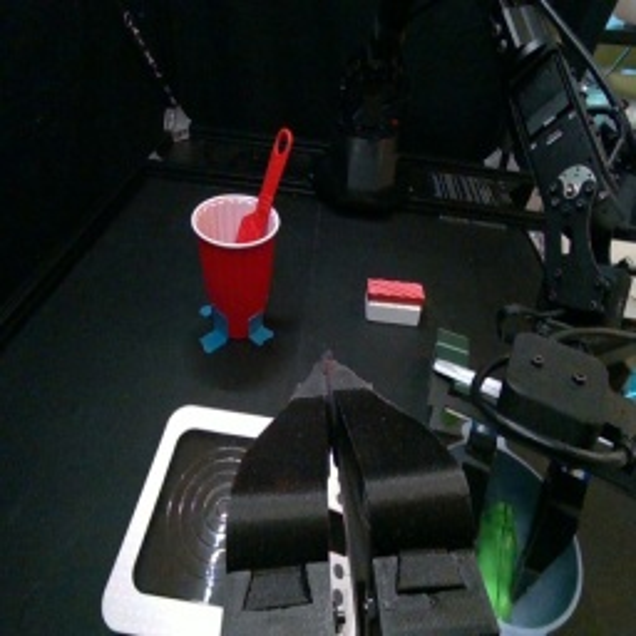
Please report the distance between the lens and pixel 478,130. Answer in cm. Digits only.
93.4
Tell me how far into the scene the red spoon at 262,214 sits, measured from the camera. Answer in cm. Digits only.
47.0
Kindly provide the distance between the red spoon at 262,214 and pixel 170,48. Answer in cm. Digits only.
62.0
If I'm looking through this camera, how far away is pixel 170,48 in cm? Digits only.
88.3
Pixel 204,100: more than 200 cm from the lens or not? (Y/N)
N.
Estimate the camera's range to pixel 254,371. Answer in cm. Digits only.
46.6
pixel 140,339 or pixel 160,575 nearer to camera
pixel 160,575
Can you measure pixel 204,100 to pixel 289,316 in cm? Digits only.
62.4
